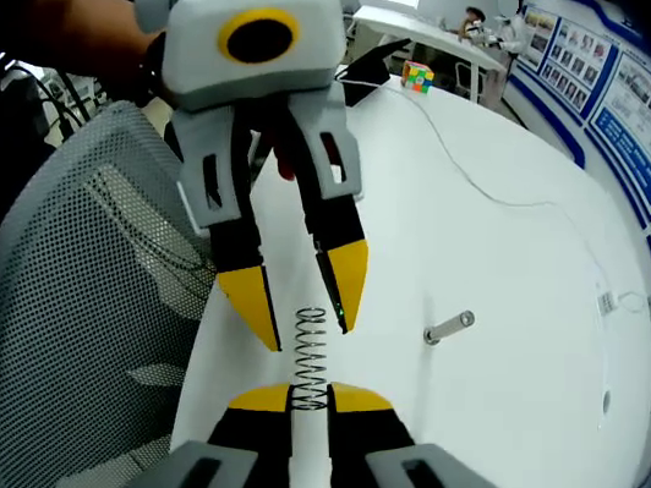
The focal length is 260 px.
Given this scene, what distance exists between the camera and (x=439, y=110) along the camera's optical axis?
0.440 m

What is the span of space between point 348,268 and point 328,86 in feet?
0.306

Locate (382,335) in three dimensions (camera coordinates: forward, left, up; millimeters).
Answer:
(201, -48, -75)

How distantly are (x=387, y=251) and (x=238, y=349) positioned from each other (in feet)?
0.531

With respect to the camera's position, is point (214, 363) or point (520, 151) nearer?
point (214, 363)

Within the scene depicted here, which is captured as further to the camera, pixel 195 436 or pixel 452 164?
pixel 452 164

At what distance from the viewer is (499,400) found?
172 millimetres

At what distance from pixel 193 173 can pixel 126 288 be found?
0.130 m

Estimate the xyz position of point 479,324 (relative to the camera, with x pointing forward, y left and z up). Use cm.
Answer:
(21.2, -15.2, -7.6)

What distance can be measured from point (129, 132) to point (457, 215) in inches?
13.26

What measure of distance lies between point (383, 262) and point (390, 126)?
0.249 m

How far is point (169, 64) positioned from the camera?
0.065 m

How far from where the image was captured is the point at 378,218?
26.6 centimetres

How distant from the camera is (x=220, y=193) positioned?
4.21 inches

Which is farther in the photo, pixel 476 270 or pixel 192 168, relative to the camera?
pixel 476 270

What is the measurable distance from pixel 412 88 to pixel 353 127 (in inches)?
10.53

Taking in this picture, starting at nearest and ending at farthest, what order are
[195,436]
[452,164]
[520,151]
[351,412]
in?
[351,412] < [195,436] < [452,164] < [520,151]

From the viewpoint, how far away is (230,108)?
0.341ft

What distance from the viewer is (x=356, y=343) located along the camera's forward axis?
0.196 meters

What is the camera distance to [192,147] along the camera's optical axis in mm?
102

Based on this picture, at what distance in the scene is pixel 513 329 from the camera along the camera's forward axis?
21.2 cm

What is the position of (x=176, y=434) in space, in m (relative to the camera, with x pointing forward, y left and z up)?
(0.137, 0.117, -0.150)

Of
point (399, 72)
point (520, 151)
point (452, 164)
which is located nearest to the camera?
point (452, 164)
